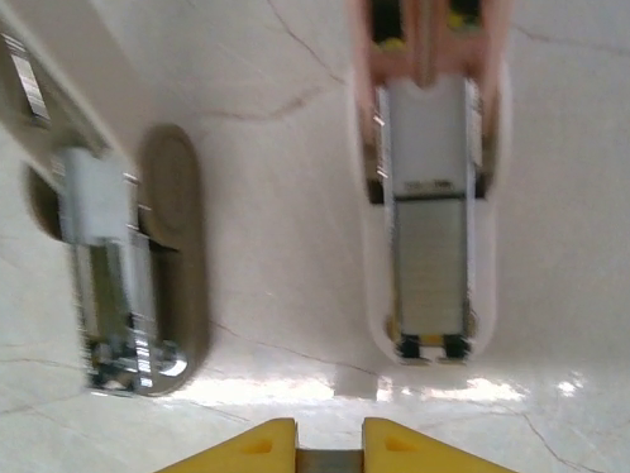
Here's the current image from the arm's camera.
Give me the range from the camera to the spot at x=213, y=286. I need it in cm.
12.3
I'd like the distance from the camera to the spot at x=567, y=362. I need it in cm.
11.1
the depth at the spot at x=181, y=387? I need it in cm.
12.1
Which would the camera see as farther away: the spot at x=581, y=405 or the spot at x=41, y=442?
spot at x=41, y=442
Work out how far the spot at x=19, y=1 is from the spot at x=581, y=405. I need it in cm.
13.1
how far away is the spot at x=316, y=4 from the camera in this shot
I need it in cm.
10.8
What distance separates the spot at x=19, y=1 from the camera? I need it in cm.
6.7
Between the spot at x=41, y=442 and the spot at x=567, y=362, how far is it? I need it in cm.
14.5
